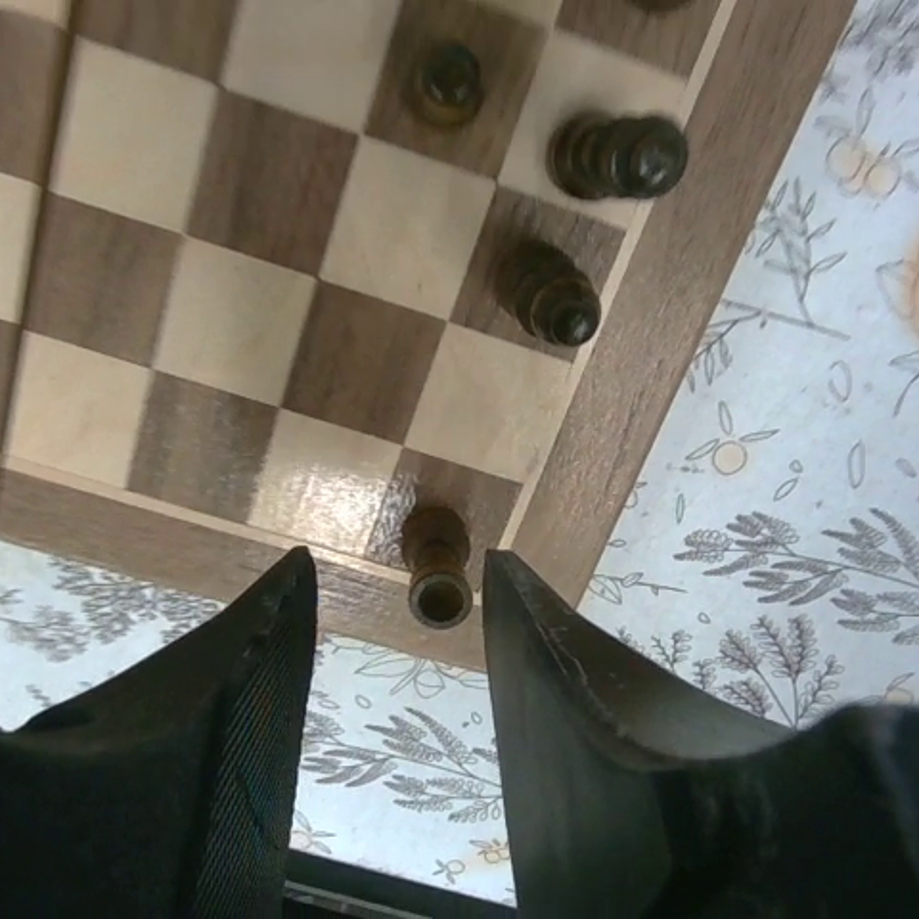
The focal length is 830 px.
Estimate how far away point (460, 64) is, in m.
0.16
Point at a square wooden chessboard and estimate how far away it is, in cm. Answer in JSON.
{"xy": [102, 324], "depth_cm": 18.2}
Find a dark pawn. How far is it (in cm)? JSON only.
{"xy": [615, 154], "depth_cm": 12.9}
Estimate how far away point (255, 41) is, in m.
0.16
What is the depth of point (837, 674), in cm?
24.4
